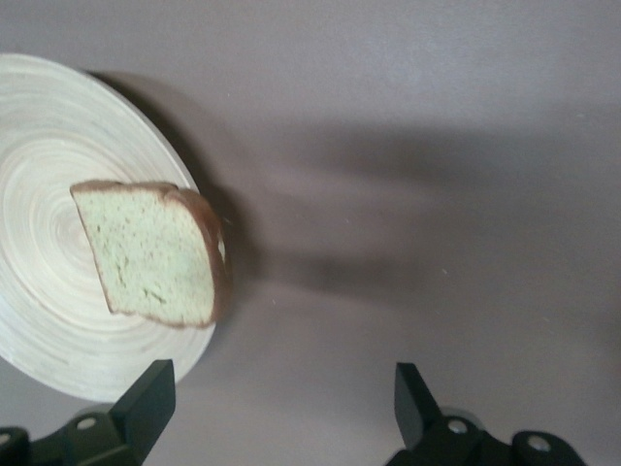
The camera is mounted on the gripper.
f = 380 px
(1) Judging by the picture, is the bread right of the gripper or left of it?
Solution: Left.
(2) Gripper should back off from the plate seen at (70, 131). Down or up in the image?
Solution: Down.
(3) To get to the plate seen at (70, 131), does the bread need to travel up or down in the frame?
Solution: Up.
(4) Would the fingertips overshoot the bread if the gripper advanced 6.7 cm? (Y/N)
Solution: N.
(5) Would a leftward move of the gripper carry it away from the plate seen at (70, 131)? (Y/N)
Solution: N.
